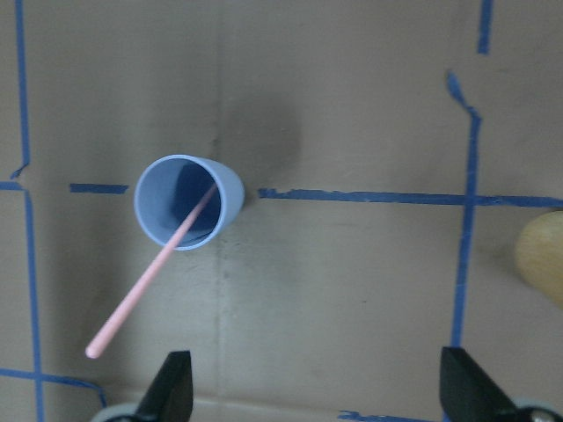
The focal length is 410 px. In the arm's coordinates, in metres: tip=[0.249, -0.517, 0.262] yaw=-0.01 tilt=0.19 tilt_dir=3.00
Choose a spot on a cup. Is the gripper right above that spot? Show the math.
Cup: pixel (174, 182)
Where the gripper would land: (343, 249)
Error right in the picture ~ -0.158 m
Error up in the picture ~ 0.072 m
Picture right, in the arm's axes = (cos(yaw), sin(yaw)) = (cos(-0.01), sin(-0.01)) = (1.000, -0.010)
Picture up, in the arm's axes = (-sin(yaw), cos(yaw)) = (0.010, 1.000)
Move = error right * picture right + error up * picture up = -0.158 * (1.000, -0.010) + 0.072 * (0.010, 1.000) = (-0.157, 0.074) m
Goal = tip + move = (0.249, -0.517) + (-0.157, 0.074) = (0.092, -0.443) m
Length of the move = sqrt((-0.157)**2 + 0.074**2) = 0.174 m
Lined up (within 0.02 m)? 0.174 >= 0.02, so no
